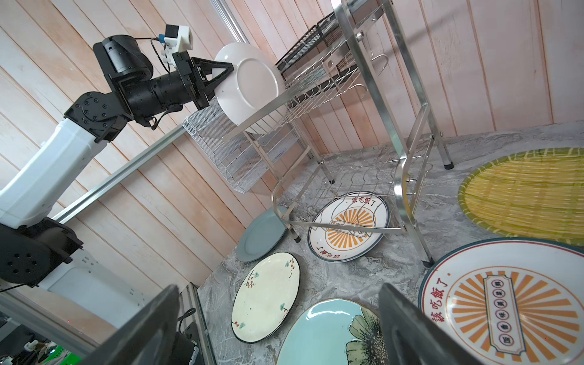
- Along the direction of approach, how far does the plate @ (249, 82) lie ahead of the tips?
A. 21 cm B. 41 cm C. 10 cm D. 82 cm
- B.
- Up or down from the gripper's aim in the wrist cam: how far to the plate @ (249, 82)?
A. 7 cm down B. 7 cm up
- B.
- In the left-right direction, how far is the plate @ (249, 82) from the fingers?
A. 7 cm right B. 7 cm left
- B.
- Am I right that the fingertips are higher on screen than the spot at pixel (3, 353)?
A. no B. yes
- B.
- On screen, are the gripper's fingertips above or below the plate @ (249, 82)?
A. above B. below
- B.
